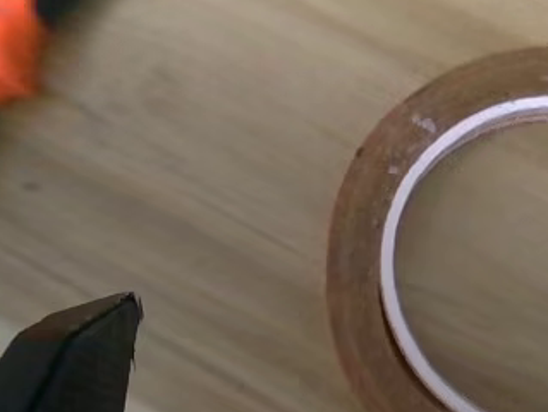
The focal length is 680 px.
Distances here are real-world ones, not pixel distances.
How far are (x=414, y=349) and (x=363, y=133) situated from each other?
5.5 centimetres

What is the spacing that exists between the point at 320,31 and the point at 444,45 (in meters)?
0.032

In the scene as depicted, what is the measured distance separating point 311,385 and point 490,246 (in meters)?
0.055

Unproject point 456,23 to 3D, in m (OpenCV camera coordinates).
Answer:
(0.047, -0.047, 0.176)

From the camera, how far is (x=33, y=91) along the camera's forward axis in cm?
18.2

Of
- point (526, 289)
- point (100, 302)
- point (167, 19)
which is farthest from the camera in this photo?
point (167, 19)

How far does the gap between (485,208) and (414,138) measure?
0.024 m

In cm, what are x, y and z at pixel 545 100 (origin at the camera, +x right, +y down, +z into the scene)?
(6.7, -2.6, 16.7)

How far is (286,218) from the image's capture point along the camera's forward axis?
0.170 m

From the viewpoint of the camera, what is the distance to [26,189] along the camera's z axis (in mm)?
177

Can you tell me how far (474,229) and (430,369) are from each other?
0.036 meters

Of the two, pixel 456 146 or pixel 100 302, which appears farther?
pixel 456 146

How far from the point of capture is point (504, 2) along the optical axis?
0.576 ft

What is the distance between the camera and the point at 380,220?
6.58 inches

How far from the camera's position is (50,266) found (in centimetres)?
17.3

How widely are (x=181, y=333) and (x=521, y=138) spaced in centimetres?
9.7

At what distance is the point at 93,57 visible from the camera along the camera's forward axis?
0.600ft

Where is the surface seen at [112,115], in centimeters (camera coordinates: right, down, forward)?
(-4.2, -2.3, 17.9)

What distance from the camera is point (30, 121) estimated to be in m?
0.181

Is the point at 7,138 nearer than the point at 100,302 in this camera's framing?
No

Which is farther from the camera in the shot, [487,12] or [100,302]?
[487,12]

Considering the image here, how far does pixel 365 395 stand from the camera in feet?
0.533

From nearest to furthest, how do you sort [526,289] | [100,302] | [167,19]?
[100,302] < [526,289] < [167,19]
